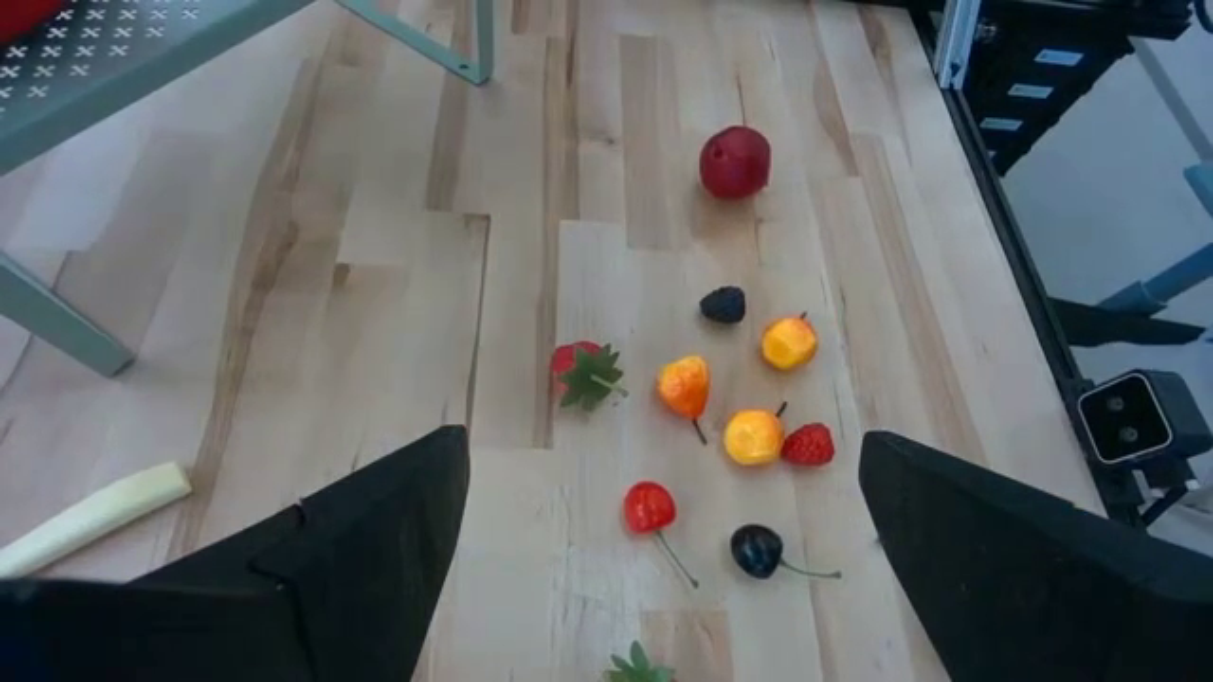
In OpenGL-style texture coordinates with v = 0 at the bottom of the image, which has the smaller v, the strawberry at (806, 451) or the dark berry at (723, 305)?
The strawberry.

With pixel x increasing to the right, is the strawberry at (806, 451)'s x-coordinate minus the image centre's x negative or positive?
Positive.

